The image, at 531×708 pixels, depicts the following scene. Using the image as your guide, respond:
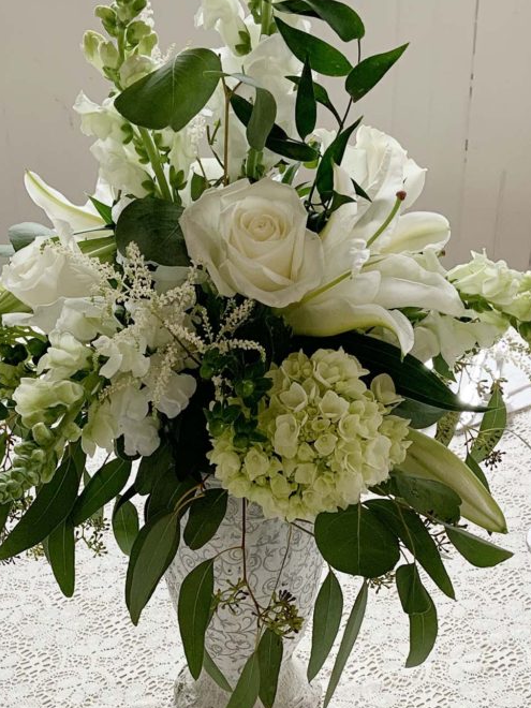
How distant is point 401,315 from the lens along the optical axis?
0.68 meters

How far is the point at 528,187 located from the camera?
2383mm

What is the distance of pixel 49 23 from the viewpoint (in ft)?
7.88

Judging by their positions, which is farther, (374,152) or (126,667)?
(126,667)

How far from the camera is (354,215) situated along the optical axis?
690 millimetres

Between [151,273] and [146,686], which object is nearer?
[151,273]

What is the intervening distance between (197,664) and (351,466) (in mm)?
193

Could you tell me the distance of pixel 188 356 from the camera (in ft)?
2.36

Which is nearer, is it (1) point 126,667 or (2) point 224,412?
(2) point 224,412

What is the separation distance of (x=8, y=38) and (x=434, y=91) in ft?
3.11

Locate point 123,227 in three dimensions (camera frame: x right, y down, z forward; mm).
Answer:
(-91, -81, 704)

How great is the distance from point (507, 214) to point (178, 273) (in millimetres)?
1816

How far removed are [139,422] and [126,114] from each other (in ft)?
0.65

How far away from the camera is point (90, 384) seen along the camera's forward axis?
68cm

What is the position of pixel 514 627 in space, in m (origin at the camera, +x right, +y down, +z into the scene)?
(0.22, 0.24, 0.97)

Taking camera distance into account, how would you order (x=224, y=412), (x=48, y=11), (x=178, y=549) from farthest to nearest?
(x=48, y=11)
(x=178, y=549)
(x=224, y=412)

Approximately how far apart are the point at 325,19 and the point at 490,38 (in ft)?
5.51

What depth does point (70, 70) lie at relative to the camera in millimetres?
2441

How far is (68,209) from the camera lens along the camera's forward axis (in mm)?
782

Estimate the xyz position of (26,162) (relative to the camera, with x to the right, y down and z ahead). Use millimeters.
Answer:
(-564, -452, 2582)

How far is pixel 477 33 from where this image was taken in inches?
88.9

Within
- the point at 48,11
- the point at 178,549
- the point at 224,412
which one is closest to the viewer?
the point at 224,412

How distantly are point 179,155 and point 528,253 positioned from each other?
184cm
